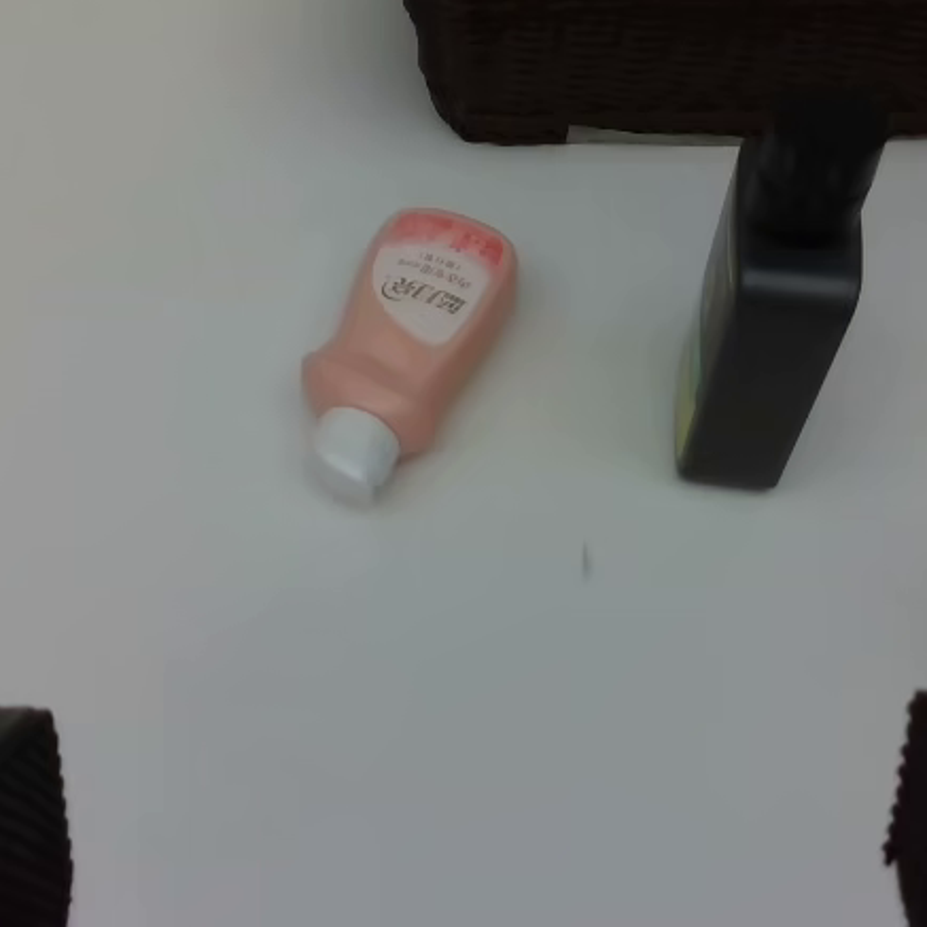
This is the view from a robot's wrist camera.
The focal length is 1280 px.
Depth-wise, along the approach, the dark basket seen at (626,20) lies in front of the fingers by 385 millimetres.
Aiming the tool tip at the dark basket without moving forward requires 65 millimetres to the right and 28 millimetres up.
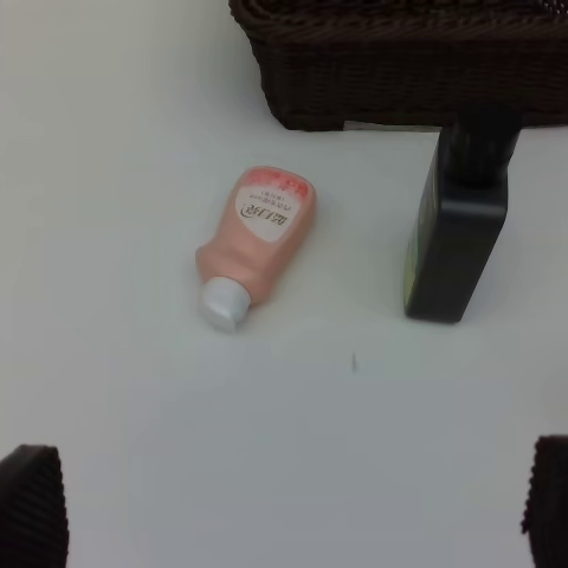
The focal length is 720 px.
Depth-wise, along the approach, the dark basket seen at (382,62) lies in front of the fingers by 387 millimetres.
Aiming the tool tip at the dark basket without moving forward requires 68 millimetres to the right and 28 millimetres up.
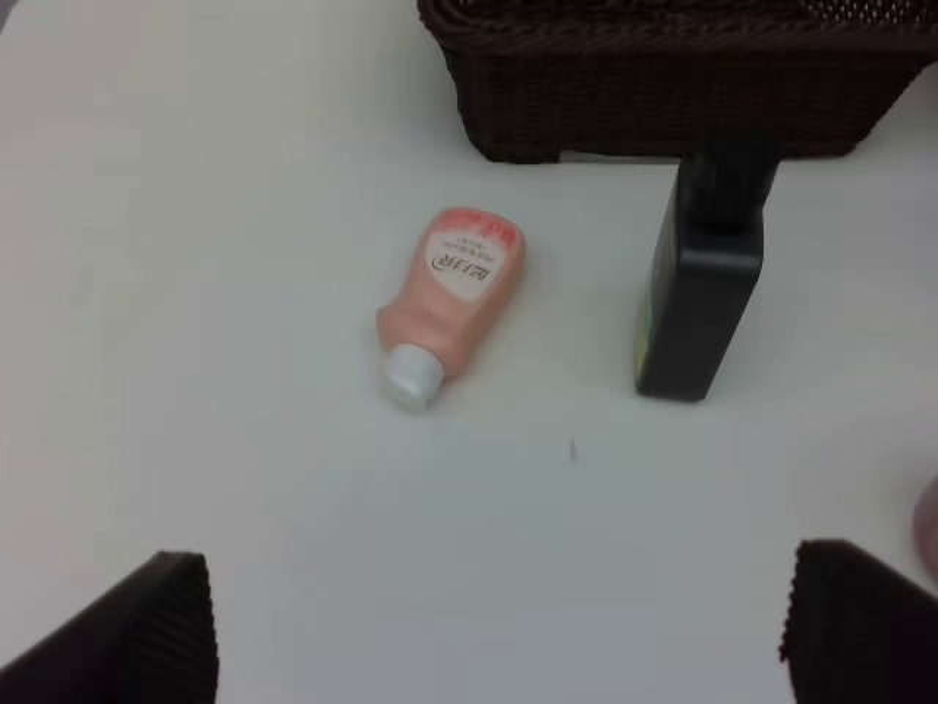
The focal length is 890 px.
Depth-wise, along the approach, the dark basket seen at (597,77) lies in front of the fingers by 386 millimetres.
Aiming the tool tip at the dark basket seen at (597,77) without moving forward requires 62 millimetres to the right and 28 millimetres up.
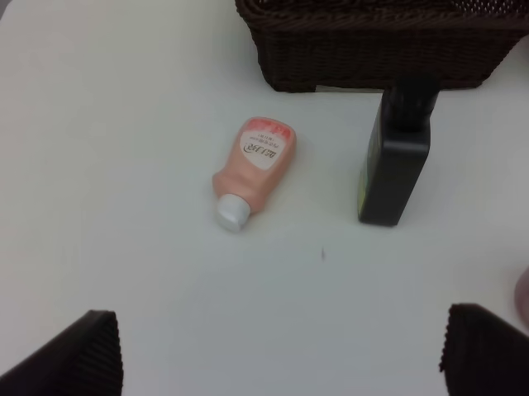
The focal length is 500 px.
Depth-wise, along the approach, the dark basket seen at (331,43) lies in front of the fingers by 385 millimetres.
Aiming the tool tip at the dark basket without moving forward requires 58 millimetres to the right and 28 millimetres up.
